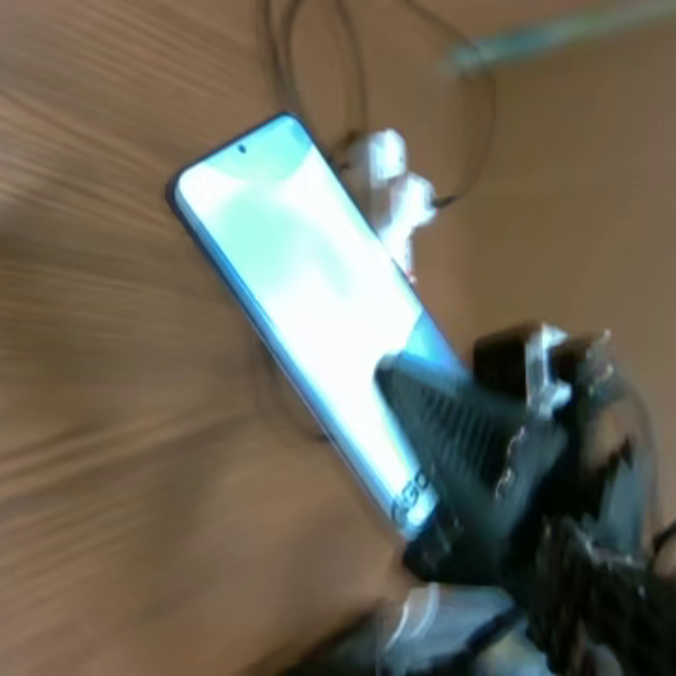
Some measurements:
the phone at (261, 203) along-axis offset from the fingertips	0.146 meters
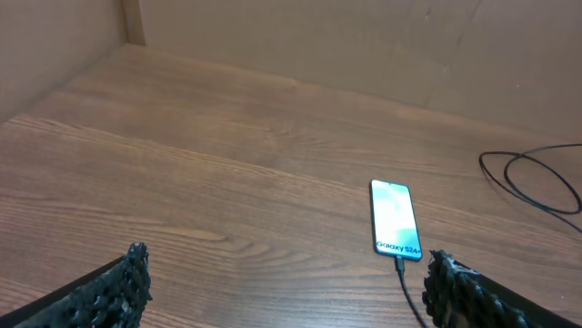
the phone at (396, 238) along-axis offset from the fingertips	0.305 meters
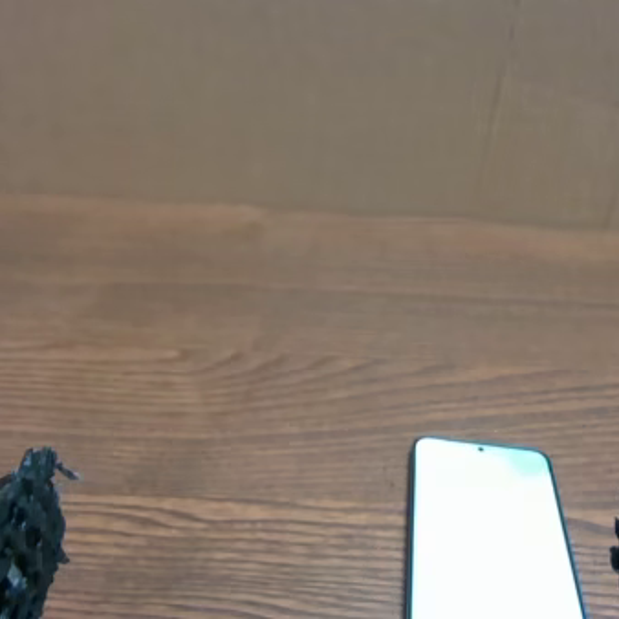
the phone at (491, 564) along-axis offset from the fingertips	0.116 meters
